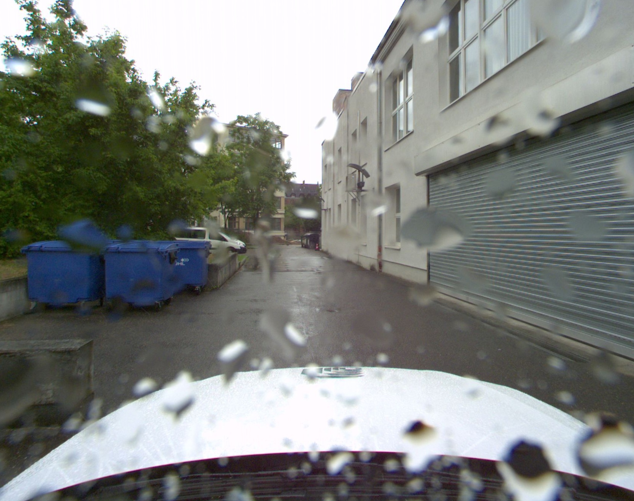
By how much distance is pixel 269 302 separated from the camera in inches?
331

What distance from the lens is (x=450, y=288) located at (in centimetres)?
918

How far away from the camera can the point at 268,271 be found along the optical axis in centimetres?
1572

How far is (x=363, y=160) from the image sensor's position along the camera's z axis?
17.5 metres

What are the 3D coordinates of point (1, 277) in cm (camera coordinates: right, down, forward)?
(-566, 46, 682)

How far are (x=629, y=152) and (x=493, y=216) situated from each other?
9.63ft

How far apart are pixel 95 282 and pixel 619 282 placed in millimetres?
8626

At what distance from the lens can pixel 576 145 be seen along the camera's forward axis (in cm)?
523

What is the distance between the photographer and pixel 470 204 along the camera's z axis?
814 cm

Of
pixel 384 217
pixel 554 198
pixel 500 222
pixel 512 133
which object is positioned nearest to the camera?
pixel 554 198

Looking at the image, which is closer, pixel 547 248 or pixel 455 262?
pixel 547 248

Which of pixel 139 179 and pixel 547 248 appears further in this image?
pixel 139 179

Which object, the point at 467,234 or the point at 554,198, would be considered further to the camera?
the point at 467,234

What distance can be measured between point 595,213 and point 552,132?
1.51m

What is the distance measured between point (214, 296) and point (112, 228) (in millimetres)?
5552

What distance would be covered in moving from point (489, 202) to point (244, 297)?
584cm

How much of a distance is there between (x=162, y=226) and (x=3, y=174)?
5047mm

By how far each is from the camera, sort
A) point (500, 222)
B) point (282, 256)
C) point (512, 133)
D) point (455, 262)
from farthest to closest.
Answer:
1. point (282, 256)
2. point (455, 262)
3. point (500, 222)
4. point (512, 133)

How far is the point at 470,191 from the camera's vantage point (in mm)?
8075

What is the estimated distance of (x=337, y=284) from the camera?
37.6 feet

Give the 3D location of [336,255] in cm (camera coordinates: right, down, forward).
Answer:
(129, 30, 2419)

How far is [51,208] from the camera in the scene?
1106cm

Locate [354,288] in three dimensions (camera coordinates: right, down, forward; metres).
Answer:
(1.09, 1.04, 10.51)
